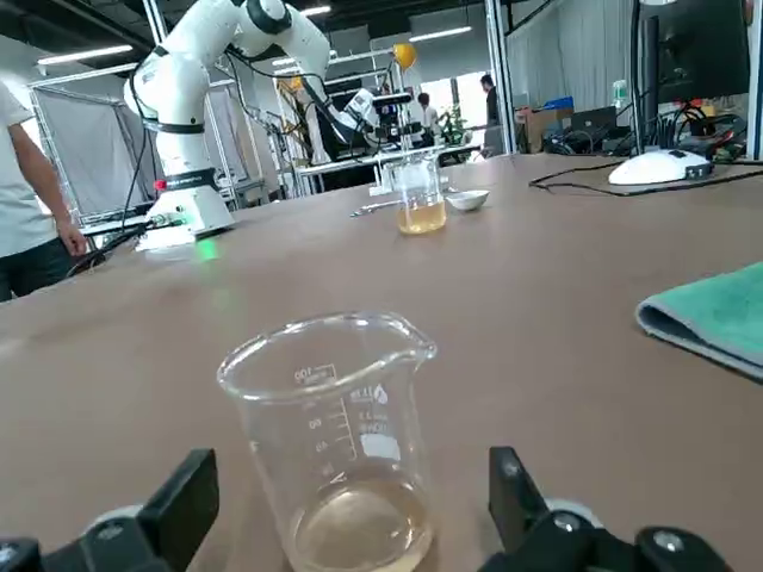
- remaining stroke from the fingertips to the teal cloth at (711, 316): 85 millimeters
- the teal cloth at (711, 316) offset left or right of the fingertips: Right 177 millimeters
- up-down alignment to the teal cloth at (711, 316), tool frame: Up 30 millimeters
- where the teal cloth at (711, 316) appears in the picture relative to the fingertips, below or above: Above
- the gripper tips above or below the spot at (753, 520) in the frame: Above
